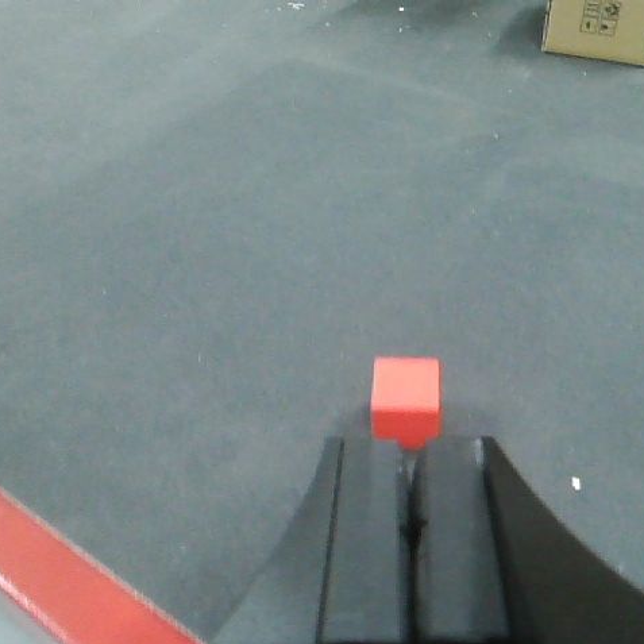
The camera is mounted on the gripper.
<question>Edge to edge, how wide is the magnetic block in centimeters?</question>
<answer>roughly 3.6 cm</answer>
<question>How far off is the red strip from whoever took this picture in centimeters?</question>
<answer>roughly 30.9 cm</answer>
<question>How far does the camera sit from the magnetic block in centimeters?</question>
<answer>roughly 34.7 cm</answer>
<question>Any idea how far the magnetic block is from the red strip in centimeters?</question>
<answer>roughly 18.3 cm</answer>
